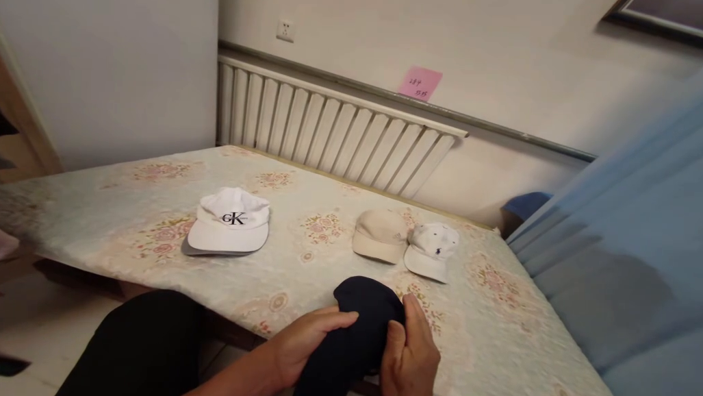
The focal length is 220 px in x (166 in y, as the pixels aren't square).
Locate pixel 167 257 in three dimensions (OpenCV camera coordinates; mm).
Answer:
(-396, 169, 480)

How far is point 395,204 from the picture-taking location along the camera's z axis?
3.527 ft

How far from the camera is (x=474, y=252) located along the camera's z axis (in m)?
0.878

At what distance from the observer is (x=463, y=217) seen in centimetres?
121.6

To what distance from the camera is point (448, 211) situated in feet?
4.044

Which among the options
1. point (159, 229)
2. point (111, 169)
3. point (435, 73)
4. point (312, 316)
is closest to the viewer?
point (312, 316)

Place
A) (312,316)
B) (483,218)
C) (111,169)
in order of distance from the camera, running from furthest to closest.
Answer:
(483,218)
(111,169)
(312,316)

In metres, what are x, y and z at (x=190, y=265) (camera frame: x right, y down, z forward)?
(-0.342, 0.189, 0.475)

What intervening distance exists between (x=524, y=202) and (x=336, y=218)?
946 millimetres

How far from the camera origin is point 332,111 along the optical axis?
3.451 ft

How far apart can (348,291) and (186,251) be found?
39.5 cm

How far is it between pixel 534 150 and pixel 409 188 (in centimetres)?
58.3

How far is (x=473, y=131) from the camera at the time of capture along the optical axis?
95.9cm

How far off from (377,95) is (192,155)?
858 mm

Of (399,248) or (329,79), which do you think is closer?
(399,248)

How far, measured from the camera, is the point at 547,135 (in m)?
0.947

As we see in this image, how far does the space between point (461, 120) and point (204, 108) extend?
3.694 feet

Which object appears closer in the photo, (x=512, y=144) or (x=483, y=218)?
(x=512, y=144)

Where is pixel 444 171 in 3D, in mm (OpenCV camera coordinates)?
(472, -180, 1105)

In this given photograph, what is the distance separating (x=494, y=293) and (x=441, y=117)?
0.890 m

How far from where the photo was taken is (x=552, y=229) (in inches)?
32.94

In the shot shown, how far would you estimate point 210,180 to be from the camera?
31.63 inches

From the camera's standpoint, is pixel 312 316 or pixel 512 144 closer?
pixel 312 316
